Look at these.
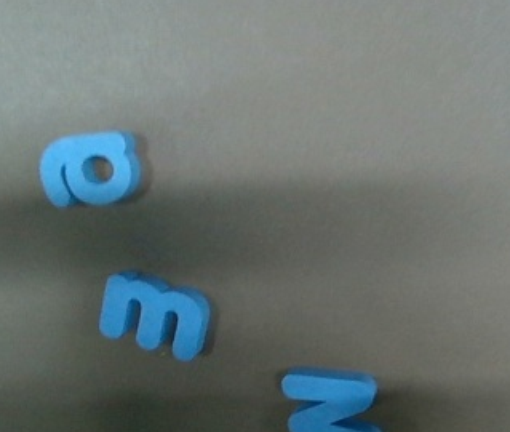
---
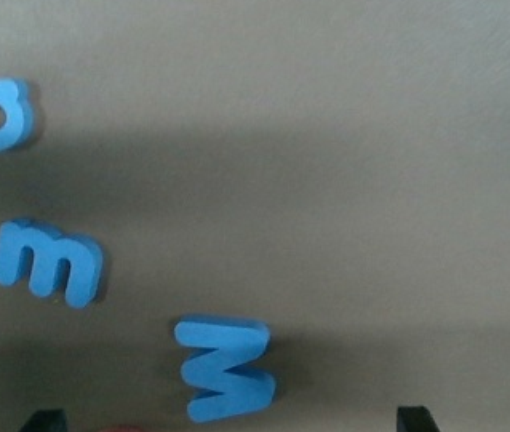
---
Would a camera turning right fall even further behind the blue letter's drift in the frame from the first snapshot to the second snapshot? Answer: yes
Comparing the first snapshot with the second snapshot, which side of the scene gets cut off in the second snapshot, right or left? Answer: left
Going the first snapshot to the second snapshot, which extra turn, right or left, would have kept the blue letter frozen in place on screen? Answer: left
